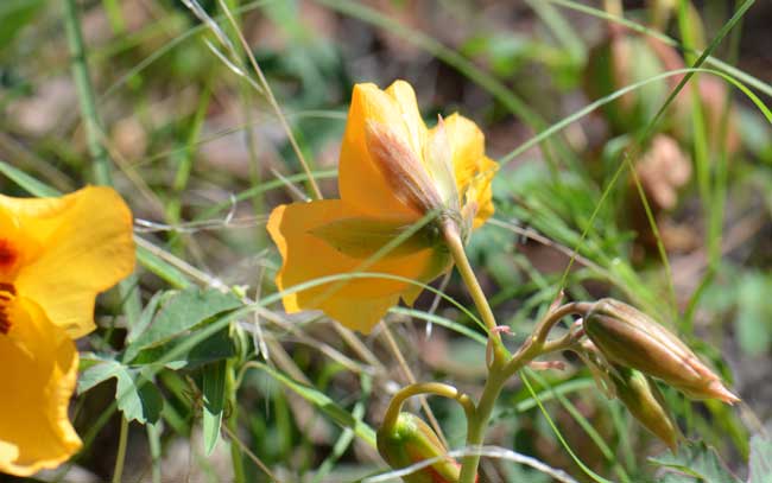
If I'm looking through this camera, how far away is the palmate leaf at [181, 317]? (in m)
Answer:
The depth is 0.252 m.
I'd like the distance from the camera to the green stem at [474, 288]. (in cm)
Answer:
Estimated at 24.0 cm.
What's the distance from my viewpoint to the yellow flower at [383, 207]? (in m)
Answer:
Roughly 0.248 m.
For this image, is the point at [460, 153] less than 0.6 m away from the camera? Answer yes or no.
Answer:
yes
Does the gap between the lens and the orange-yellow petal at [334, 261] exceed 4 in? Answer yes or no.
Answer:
yes
